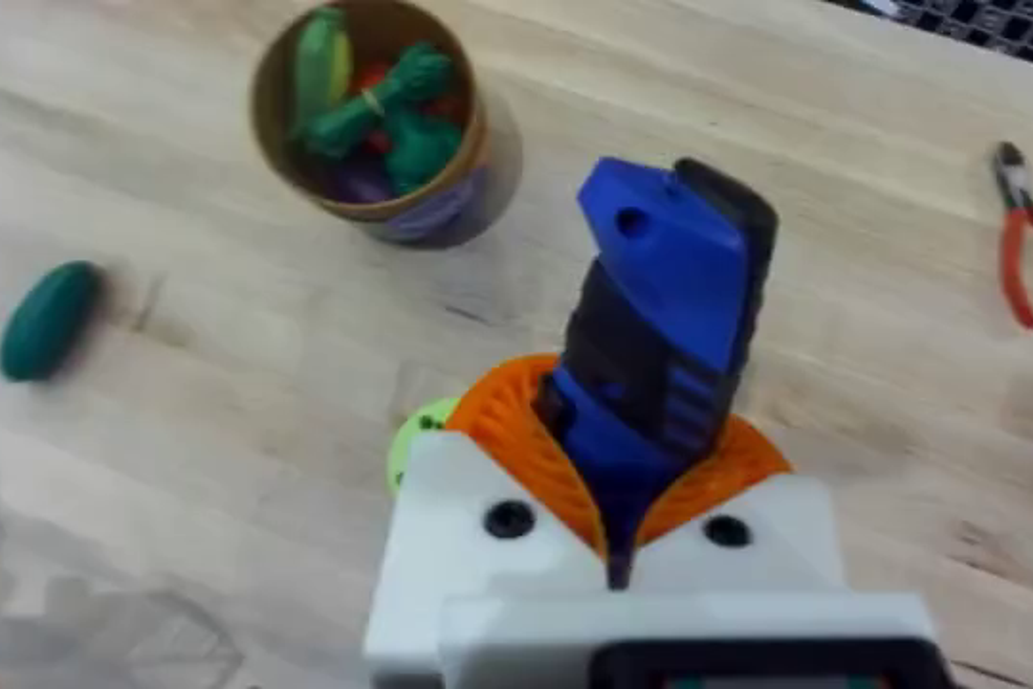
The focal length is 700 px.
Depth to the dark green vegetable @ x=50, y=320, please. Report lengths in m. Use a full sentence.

From the viewpoint of this photo, the dark green vegetable @ x=50, y=320 is 0.47 metres away.

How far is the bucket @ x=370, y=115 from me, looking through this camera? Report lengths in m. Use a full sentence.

Seen from the camera, the bucket @ x=370, y=115 lies at a depth of 0.43 metres.

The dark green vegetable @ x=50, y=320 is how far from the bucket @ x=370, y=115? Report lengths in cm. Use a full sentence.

The straight-line distance between the bucket @ x=370, y=115 and the dark green vegetable @ x=50, y=320 is 26 centimetres.

